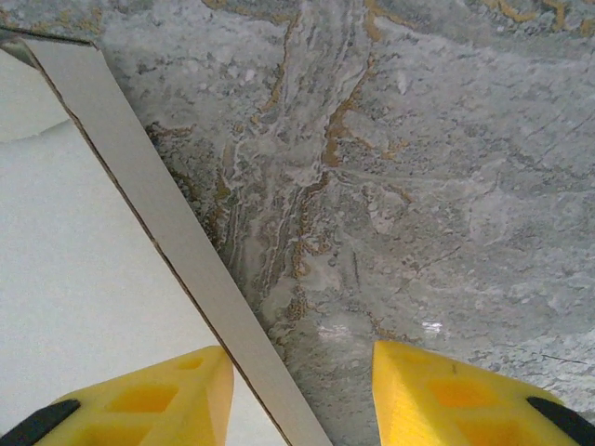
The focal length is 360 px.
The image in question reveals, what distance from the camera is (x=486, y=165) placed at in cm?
9.6

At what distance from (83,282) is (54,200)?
2.8cm

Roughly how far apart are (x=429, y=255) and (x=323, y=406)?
0.227 feet

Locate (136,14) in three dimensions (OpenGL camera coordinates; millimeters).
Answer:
(-40, 52, -89)

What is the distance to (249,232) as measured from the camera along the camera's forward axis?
0.109 metres

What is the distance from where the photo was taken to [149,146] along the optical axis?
9.3 centimetres

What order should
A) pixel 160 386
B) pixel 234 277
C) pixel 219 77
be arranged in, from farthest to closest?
pixel 234 277
pixel 219 77
pixel 160 386

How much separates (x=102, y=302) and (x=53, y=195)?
0.038m

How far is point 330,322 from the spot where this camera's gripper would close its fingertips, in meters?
0.027

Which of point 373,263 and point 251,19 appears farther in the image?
point 373,263

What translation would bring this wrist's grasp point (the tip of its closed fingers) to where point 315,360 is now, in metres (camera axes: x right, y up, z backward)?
(0.005, -0.012, -0.031)

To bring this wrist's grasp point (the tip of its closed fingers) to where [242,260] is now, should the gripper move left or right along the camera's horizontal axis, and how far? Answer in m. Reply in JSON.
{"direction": "left", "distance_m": 0.019}

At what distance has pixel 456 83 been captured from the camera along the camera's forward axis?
9.0cm

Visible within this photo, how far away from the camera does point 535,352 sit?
0.117m

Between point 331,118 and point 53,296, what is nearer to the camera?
point 331,118

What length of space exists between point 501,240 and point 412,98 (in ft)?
0.159

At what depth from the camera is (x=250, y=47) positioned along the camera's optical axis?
0.090 meters

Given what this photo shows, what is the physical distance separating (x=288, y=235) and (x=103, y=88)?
0.197 feet

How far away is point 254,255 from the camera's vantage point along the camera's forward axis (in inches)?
4.38

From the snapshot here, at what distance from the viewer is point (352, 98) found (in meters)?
0.093

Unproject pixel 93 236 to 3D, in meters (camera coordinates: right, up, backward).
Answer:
(-0.062, -0.004, -0.109)

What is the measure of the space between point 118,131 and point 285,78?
42 millimetres

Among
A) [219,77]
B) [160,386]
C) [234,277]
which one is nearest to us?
[160,386]

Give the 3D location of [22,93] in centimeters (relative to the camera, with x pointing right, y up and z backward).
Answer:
(-6.1, 2.9, -7.9)

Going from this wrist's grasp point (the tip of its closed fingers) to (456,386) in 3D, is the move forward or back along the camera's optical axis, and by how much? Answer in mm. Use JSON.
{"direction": "back", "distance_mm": 22}

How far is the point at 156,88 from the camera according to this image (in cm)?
9.5

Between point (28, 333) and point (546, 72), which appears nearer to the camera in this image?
point (546, 72)
